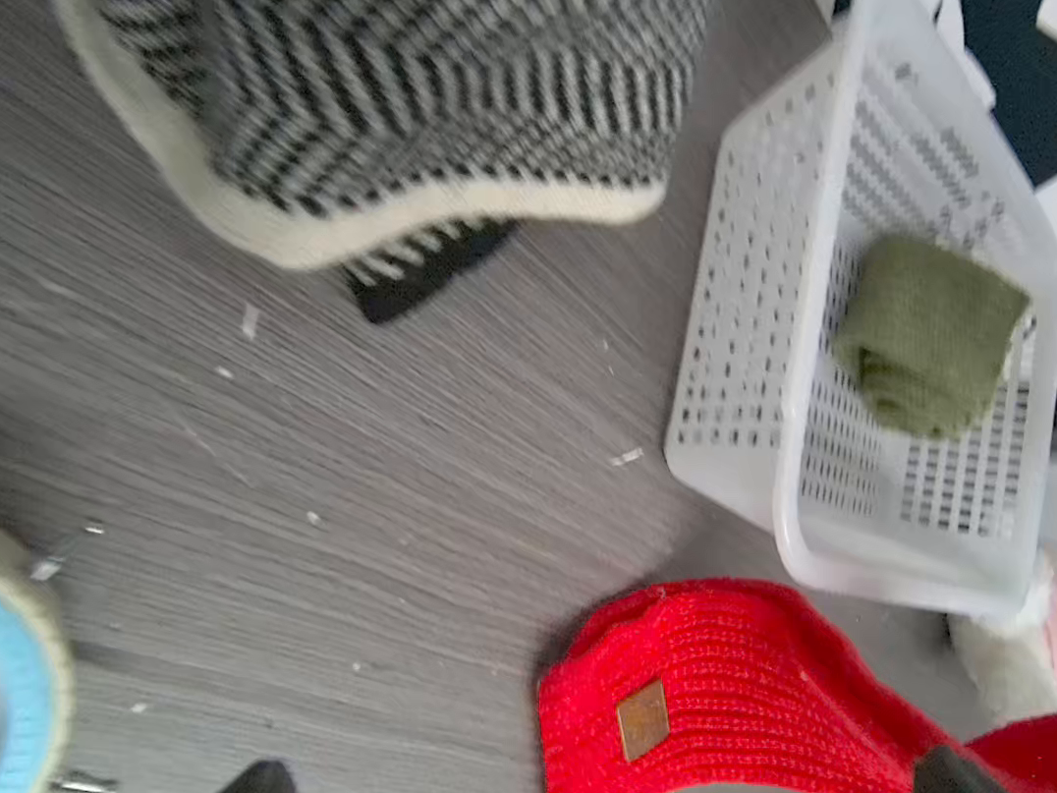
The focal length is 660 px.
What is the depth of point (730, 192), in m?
0.361
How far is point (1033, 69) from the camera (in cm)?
47.5
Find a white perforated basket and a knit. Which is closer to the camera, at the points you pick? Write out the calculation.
White perforated basket: at (871, 150), depth ≈ 38.4 cm
Knit: at (924, 335), depth ≈ 43.9 cm
Comparison: 38.4 < 43.9
Answer: white perforated basket
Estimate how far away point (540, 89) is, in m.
0.206
